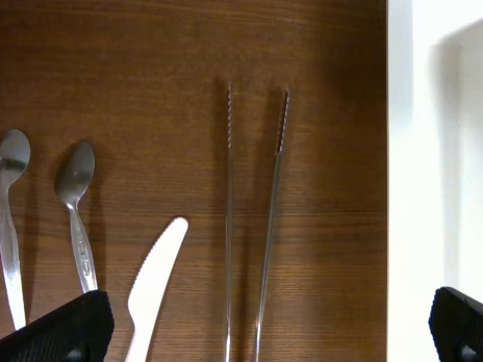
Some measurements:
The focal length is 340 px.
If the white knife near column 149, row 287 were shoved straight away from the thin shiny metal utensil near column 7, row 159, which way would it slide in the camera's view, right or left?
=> right
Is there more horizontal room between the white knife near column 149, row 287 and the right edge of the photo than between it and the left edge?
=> yes
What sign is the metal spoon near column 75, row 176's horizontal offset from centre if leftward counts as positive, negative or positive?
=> positive
